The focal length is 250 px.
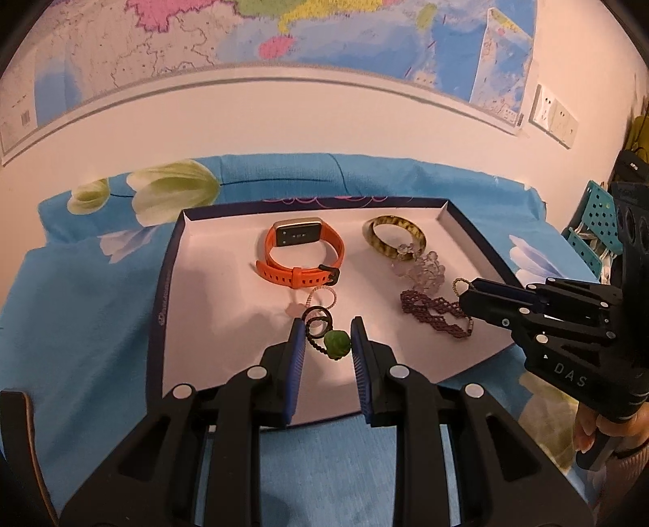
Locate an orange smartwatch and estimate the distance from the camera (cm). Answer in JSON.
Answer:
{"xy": [302, 253], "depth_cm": 21.7}

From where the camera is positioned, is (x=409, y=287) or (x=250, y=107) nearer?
(x=409, y=287)

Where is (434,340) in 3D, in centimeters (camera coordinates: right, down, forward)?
(8.3, 6.0, 17.1)

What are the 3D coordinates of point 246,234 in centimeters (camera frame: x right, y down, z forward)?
(-7.4, -2.5, 22.1)

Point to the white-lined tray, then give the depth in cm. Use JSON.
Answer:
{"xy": [175, 285], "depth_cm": 16.1}

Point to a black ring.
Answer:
(317, 316)

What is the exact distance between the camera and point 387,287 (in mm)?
203

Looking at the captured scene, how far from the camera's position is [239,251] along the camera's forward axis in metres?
0.21

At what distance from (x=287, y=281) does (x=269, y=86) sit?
21.2cm

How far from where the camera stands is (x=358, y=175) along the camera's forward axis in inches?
11.64

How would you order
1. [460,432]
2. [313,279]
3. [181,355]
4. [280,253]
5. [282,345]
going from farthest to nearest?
[280,253] > [313,279] > [181,355] > [282,345] > [460,432]

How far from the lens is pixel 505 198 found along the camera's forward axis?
15.13 inches

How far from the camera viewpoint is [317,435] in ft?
0.39

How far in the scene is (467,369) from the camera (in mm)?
154

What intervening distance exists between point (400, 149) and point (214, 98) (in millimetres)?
247

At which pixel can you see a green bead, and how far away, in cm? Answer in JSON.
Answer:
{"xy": [337, 345], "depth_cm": 12.0}

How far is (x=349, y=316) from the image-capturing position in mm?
179

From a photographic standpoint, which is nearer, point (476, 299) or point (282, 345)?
point (282, 345)

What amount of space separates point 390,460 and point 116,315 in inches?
8.69

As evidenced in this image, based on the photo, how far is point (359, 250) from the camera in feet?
0.75

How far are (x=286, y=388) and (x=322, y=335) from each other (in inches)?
3.53
